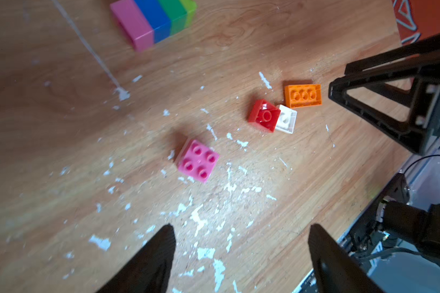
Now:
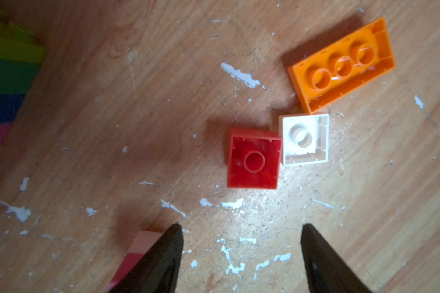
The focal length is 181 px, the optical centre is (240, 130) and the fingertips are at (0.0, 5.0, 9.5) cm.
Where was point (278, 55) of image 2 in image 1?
[281, 80]
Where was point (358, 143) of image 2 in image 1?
[303, 136]
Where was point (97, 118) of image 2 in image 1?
[196, 65]
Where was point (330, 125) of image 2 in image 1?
[294, 122]
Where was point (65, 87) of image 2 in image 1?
[189, 44]
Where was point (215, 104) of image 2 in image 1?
[251, 87]
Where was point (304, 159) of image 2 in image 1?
[283, 129]
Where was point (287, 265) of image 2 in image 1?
[257, 196]
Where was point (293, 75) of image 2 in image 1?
[287, 89]
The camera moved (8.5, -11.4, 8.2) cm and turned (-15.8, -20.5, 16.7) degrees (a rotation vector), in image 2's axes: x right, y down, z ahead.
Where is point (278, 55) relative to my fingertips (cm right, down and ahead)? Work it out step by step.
Match in image 1: (281, 80)
Lens distortion: small
Without the rotation = (281, 80) rotated by (15.8, 20.5, -16.7) degrees = (339, -18)
Disparity in y = -18 - 55 = -73 px
Pixels from centre = -18 - 130 = -148 px
Depth = (focal length * move down - pixels from centre * move ahead) / disparity = (181 * (-11.4) - (-148) * 8.2) / (-73) = (-2063.4 - (-1213.6)) / (-73) = -849.8 / (-73) = 11.6 cm
Right of the camera: about 2.4 cm
Down from the camera: about -4.5 cm
From the fingertips = (right, down, depth) - fingertips = (2.4, -4.5, 11.6) - (0.0, 5.0, 9.5) = (2.4, -9.5, 2.1) cm
Between the fingers? no
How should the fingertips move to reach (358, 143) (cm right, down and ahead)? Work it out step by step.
Match in image 1: (303, 136)
Lens distortion: small
Without the rotation = (303, 136) rotated by (15.8, 20.5, -16.7) degrees = (386, 45)
Disparity in y = 45 - 143 = -98 px
Pixels from centre = 45 - 130 = -85 px
Depth = (focal length * move down - pixels from centre * move ahead) / disparity = (181 * (-11.4) - (-85) * 8.2) / (-98) = (-2063.4 - (-697)) / (-98) = -1366.4 / (-98) = 13.9 cm
Right of the camera = (x - centre x) * depth / focal length = (358 - 240) * 13.9 / 181 = 9.1 cm
Down from the camera = (y - centre y) * depth / focal length = (143 - 130) * 13.9 / 181 = 1.0 cm
From the fingertips = (right, down, depth) - fingertips = (9.1, 1.0, 13.9) - (0.0, 5.0, 9.5) = (9.1, -4.0, 4.4) cm
Between the fingers? no
